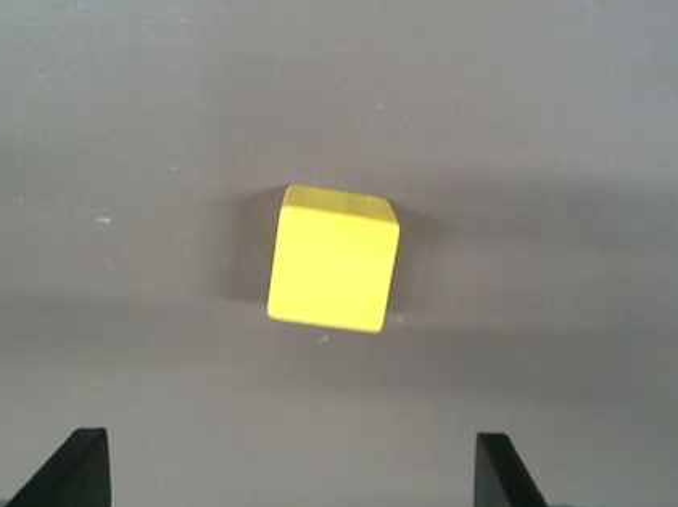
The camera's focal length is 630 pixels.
To get my fingers lined up with the block at 332,259, which way and how far do I move sideways in millimeters?

right 9 mm

What depth does the camera see the block at 332,259 at in millimeters?

256 mm

What's the end-effector-frame vertical offset between the gripper's line and the block at 332,259 in millimeters?

up 33 mm

